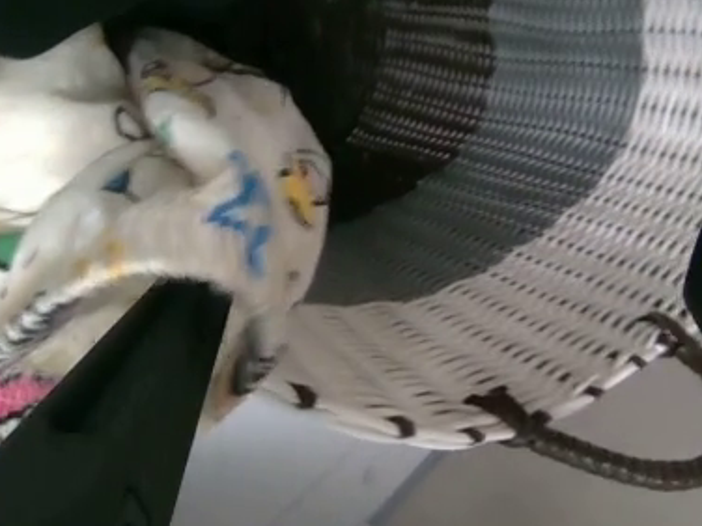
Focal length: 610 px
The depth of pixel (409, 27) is 23 inches.
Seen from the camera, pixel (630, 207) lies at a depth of 17 inches.
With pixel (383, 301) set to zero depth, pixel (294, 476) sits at 18 inches.
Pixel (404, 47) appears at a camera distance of 24 inches.
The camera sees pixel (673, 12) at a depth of 16 inches.
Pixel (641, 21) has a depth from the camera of 17 inches.
